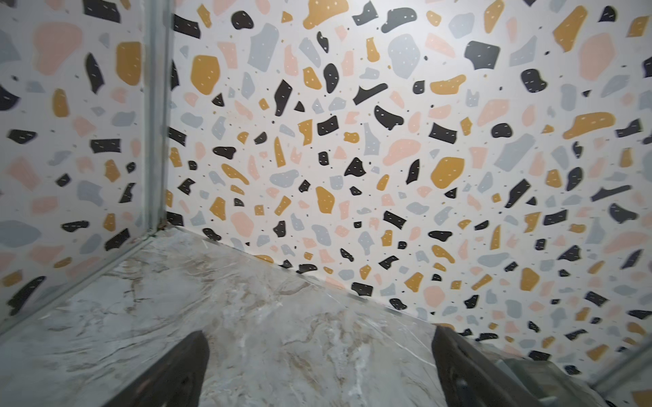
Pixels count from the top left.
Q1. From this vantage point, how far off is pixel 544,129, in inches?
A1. 16.4 in.

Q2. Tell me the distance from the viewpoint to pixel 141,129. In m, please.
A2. 0.441 m.

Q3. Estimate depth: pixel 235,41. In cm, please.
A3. 40.7 cm.

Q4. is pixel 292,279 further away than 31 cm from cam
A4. Yes.

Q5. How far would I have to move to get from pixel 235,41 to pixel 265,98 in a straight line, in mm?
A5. 97 mm.

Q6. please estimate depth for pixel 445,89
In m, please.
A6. 0.408 m.

